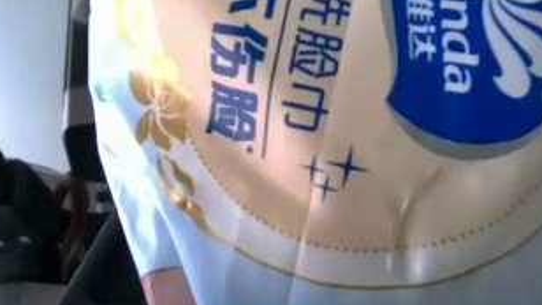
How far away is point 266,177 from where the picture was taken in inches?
2.57

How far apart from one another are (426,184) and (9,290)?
48.1 cm

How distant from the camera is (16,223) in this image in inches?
17.16

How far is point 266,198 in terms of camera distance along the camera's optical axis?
0.216ft

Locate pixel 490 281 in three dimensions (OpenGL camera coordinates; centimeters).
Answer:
(2.5, -1.5, -6.6)

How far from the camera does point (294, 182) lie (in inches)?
2.56

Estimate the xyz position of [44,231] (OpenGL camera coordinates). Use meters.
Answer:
(-0.180, -0.064, -0.460)

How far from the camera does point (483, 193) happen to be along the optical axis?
0.204ft

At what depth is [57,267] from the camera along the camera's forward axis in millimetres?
487

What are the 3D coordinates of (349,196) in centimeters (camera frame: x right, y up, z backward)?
(0.9, -0.5, -6.4)

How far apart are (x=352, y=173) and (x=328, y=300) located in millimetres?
16

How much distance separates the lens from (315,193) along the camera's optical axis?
0.065 metres

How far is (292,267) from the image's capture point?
0.067m

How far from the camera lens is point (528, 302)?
6.7 centimetres
